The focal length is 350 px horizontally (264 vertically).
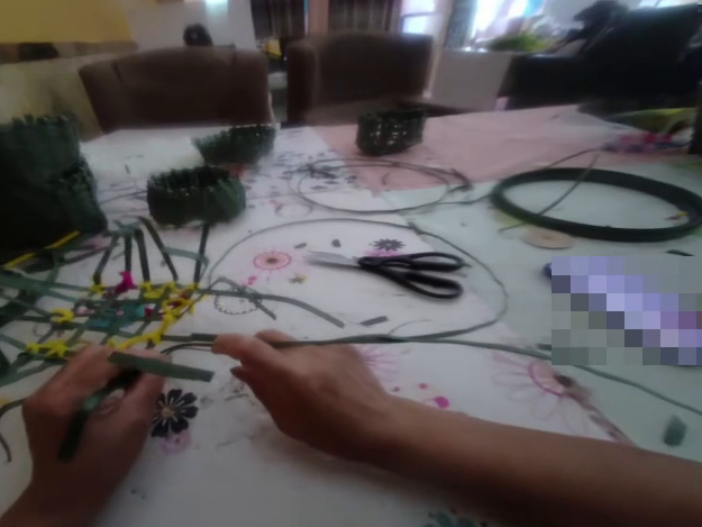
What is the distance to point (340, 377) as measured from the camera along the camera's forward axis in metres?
0.218

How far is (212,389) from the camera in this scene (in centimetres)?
29.7

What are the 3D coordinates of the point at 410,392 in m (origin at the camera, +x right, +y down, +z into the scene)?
(0.046, 0.143, 0.314)

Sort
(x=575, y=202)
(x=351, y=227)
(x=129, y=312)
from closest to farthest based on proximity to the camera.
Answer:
1. (x=129, y=312)
2. (x=351, y=227)
3. (x=575, y=202)

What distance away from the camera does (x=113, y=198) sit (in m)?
0.627

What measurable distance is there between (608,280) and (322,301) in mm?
304

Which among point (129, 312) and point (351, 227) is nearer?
point (129, 312)

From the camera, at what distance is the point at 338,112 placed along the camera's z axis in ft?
4.959

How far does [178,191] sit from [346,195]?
0.300 metres

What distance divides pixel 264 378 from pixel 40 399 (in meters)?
0.135

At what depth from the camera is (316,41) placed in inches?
54.12

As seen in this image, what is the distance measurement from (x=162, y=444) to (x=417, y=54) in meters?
1.932

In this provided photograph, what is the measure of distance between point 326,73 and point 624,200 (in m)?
1.293

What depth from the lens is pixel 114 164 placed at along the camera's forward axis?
762 millimetres

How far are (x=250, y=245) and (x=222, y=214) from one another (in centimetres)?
9.1

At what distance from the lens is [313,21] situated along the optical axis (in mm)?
4279

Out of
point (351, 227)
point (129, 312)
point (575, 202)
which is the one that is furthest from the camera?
point (575, 202)

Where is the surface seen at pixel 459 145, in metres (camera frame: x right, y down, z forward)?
(0.253, -0.382, 0.929)

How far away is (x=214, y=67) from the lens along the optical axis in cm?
124.8

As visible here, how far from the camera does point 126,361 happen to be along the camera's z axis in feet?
0.570

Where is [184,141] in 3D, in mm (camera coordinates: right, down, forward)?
(-450, -443, 869)

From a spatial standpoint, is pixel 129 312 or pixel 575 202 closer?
pixel 129 312
